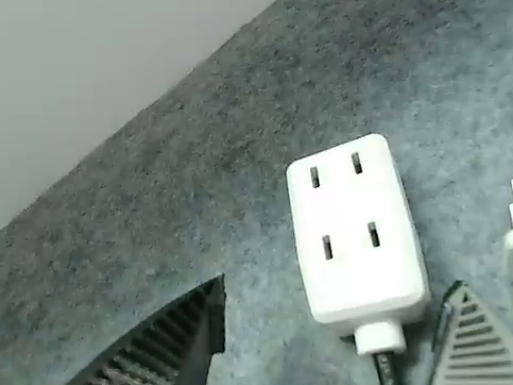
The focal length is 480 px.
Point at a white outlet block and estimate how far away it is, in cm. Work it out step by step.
Position in the image: (358, 232)
Endpoints: (332, 147), (383, 352)
Size in the image = √((383 − 332)² + (352 − 147)²) = 211 px
Real size ≈ 5.3 cm
Depth = focal length × real size / size in the image = 480 × 5.3 / 211 = 12.1 cm
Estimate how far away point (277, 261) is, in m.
0.144
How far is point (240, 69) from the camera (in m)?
0.197
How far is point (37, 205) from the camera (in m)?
0.214
